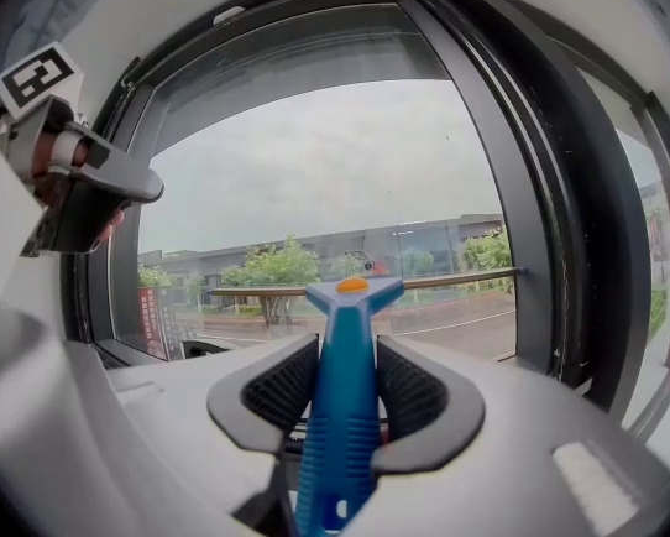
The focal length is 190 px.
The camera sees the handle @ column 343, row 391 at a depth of 8.2cm.
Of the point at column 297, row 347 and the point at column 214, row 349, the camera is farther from the point at column 214, row 349.
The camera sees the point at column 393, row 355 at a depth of 8.3cm.
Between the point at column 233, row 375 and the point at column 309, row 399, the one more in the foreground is the point at column 233, row 375.
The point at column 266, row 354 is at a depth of 7.4cm.
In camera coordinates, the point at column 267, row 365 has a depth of 6.7cm.
